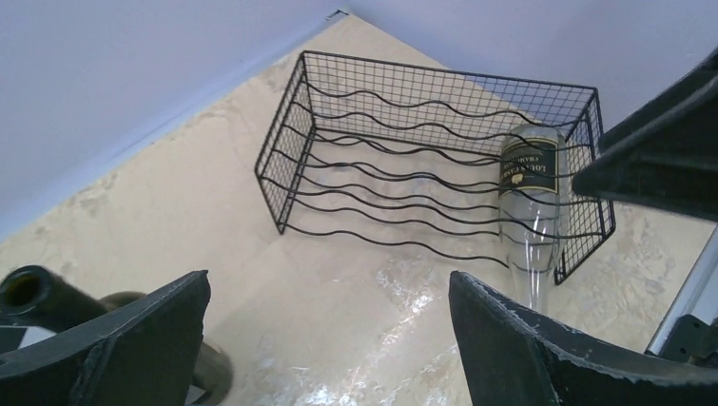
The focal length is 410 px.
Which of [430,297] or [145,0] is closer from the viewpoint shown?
[430,297]

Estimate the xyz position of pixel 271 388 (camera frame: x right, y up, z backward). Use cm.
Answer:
(-9.9, -21.0, -45.4)

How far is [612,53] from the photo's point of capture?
1.818 feet

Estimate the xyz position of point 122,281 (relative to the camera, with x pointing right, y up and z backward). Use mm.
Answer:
(-309, -103, -520)

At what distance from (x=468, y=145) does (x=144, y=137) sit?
20.36 inches

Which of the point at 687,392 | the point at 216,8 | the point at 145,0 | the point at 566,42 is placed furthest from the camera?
the point at 216,8

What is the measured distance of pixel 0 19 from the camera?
17.56 inches

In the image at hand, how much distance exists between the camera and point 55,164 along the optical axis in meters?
0.577

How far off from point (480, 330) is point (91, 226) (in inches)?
24.07

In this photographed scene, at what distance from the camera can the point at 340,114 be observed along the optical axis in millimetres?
676

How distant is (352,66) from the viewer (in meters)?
0.743

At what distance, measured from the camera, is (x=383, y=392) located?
1.485 ft

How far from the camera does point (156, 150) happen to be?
2.092 feet

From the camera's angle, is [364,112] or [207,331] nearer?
[207,331]

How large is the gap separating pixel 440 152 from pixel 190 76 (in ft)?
1.388

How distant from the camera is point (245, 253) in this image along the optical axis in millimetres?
543

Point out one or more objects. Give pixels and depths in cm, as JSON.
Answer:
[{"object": "rack", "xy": [370, 140], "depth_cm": 64.7}, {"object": "bottle", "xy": [531, 197], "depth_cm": 49.4}]

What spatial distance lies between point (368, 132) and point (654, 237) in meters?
0.430
